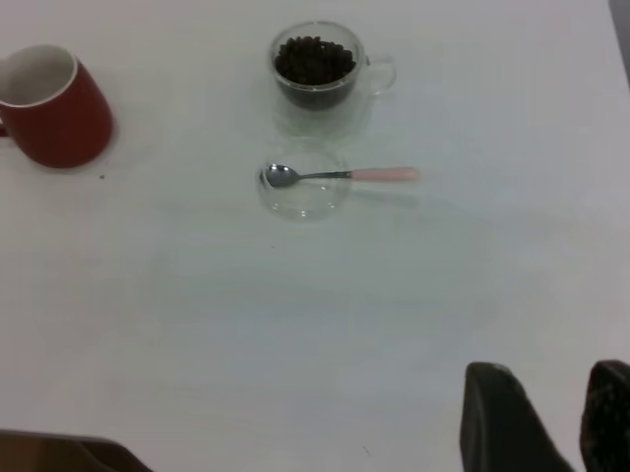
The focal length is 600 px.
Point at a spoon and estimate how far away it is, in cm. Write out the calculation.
Pixel: (281, 176)
Edge pixels: (265, 175), (418, 175)
Size in the image = 418 - 265 = 153 px
Physical size ~ 14.5 cm
Depth = focal length * physical size / size in the image = 600 * 14.5 / 153 = 56.9 cm
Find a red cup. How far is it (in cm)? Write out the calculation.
Pixel: (55, 113)
Edge pixels: (56, 46), (56, 167)
Size in the image = 167 - 46 = 121 px
Physical size ~ 11.1 cm
Depth = focal length * physical size / size in the image = 600 * 11.1 / 121 = 55.0 cm
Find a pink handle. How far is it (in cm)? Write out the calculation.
Pixel: (397, 174)
Edge pixels: (351, 174), (418, 174)
Size in the image = 418 - 351 = 67 px
Physical size ~ 6.3 cm
Depth = focal length * physical size / size in the image = 600 * 6.3 / 67 = 56.4 cm
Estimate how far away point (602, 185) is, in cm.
54.6
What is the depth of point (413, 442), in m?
0.45
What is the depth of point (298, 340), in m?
0.49
